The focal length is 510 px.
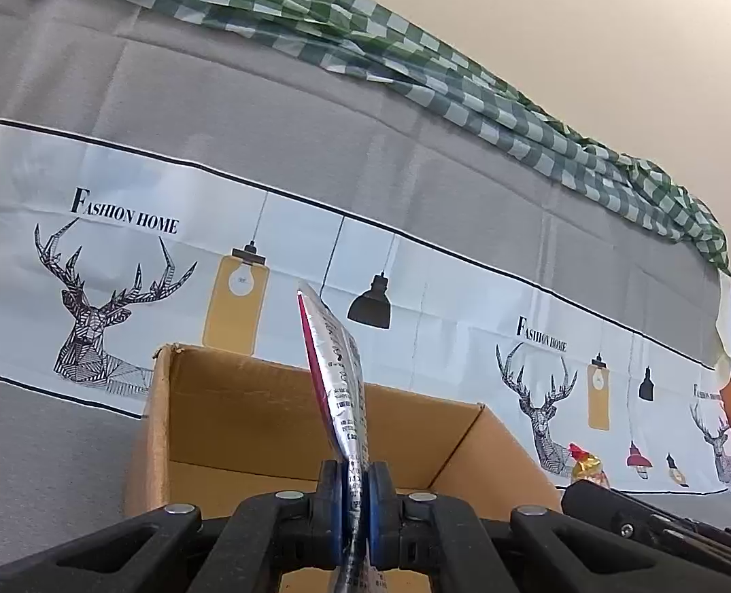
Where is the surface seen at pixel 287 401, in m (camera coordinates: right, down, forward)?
(-0.058, 0.077, 0.364)

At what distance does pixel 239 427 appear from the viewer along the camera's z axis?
1.186 feet

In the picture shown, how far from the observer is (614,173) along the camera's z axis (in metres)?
0.853

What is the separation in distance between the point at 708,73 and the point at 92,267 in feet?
4.608

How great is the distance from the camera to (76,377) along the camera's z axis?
0.424m

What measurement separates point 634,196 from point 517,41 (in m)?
0.368

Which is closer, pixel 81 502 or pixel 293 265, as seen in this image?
pixel 81 502

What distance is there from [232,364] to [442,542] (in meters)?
0.277

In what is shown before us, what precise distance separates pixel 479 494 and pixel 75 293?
458 mm

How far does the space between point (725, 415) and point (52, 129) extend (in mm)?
1428

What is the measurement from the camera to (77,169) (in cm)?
48.9

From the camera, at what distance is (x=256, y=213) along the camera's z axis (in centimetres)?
58.3

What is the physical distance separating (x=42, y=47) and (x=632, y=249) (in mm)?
1004

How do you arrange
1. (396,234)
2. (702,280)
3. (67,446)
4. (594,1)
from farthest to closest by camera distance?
(702,280) → (594,1) → (396,234) → (67,446)

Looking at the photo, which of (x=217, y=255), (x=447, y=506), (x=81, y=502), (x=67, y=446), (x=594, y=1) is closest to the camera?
(x=447, y=506)

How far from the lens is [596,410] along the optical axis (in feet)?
2.596

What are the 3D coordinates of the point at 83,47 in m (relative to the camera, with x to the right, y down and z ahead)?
(-0.316, -0.294, 0.460)

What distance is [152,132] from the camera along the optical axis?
52.1 cm

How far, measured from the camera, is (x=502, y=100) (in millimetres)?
709

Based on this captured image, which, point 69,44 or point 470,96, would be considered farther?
point 470,96

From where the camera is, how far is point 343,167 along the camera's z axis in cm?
61.7

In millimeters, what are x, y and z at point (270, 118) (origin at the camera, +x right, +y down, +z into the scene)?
(-111, -215, 572)

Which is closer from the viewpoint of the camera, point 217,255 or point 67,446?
point 67,446
